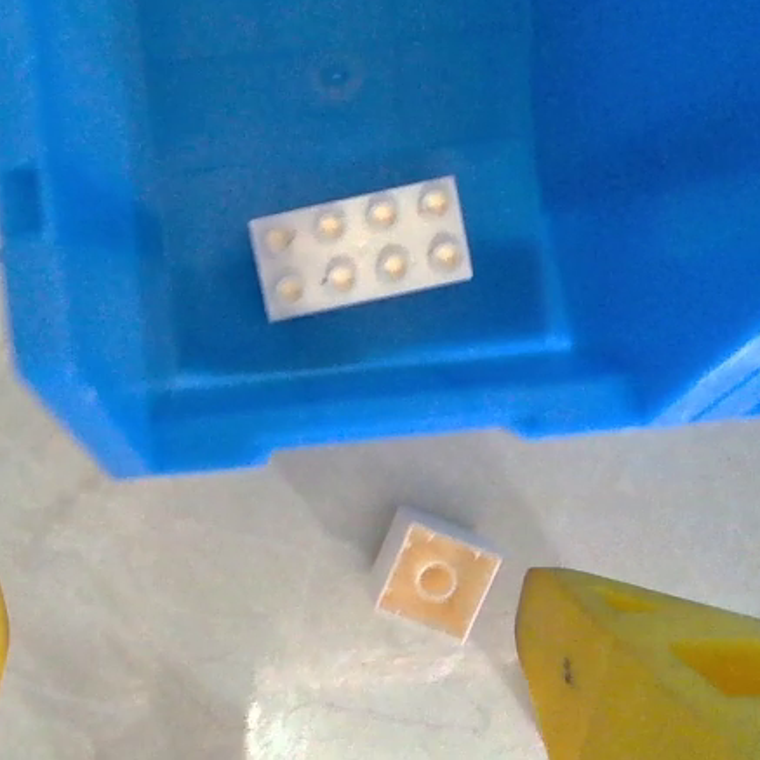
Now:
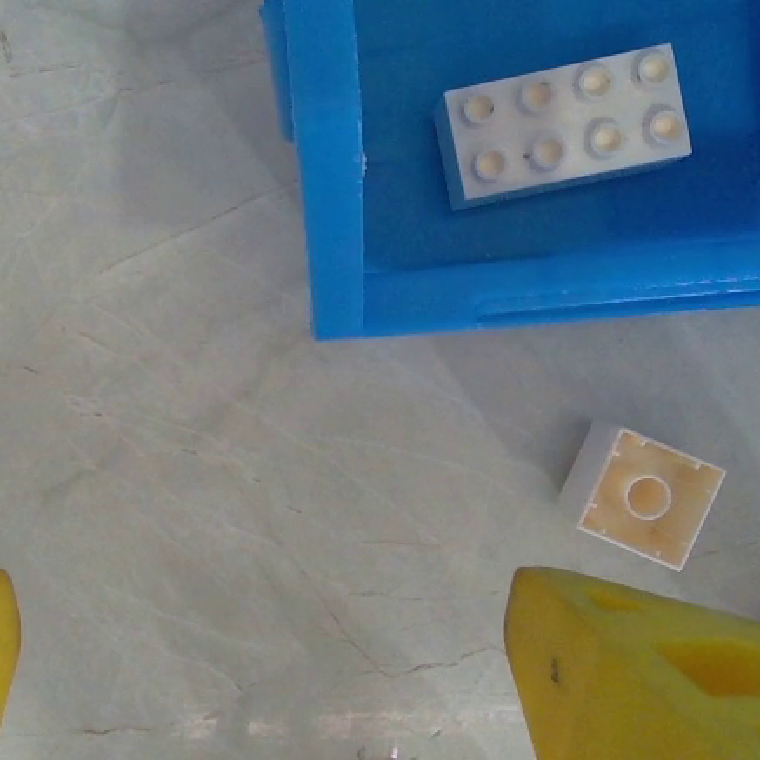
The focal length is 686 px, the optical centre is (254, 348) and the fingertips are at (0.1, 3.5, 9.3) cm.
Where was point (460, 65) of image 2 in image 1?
[271, 184]
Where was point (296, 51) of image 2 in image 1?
[13, 316]
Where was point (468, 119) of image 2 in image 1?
[270, 248]
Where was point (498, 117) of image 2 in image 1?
[297, 245]
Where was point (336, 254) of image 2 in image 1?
[114, 417]
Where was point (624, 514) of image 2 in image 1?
[416, 596]
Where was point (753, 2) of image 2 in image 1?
[540, 126]
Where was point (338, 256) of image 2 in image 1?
[117, 418]
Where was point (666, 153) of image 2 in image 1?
[449, 278]
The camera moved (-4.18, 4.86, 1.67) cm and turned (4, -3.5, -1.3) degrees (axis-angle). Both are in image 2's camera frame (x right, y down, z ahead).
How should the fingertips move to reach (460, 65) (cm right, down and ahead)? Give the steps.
Match in image 1: (271, 184)
Lens distortion: small
With the camera's turn undone = (271, 184) rotated by (-4, 3.5, 1.3) degrees = (316, 234)
Shift in y = 234 - 65 = 169 px
Pixels from centre = 234 - 348 = -114 px
Depth = (focal length * move down - pixels from centre * move ahead) / shift = (686 * 4.86 - (-114) * 1.67) / 169 = (3333.96 - (-190.38)) / 169 = 3524.34 / 169 = 20.9 cm
Right of the camera = (x - centre x) * depth / focal length = (460 - 254) * 20.9 / 686 = 6.3 cm
Down from the camera = (y - centre y) * depth / focal length = (65 - 348) * 20.9 / 686 = -8.6 cm
Offset = (right, down, depth) - fingertips = (6.3, -8.6, 20.9) - (0.1, 3.5, 9.3) = (6.2, -12.1, 11.6) cm
Between the fingers? no
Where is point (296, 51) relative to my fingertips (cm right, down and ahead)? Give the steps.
Match in image 1: (13, 316)
Lens distortion: small
With the camera's turn undone = (13, 316) rotated by (-4, 3.5, 1.3) degrees = (60, 359)
Shift in y = 359 - 51 = 308 px
Pixels from centre = 359 - 348 = 11 px
Depth = (focal length * move down - pixels from centre * move ahead) / shift = (686 * 4.86 - 11 * 1.67) / 308 = (3333.96 - 18.37) / 308 = 3315.59 / 308 = 10.8 cm
Right of the camera = (x - centre x) * depth / focal length = (296 - 254) * 10.8 / 686 = 0.7 cm
Down from the camera = (y - centre y) * depth / focal length = (51 - 348) * 10.8 / 686 = -4.7 cm
Offset = (right, down, depth) - fingertips = (0.7, -4.7, 10.8) - (0.1, 3.5, 9.3) = (0.6, -8.2, 1.5) cm
Between the fingers? no
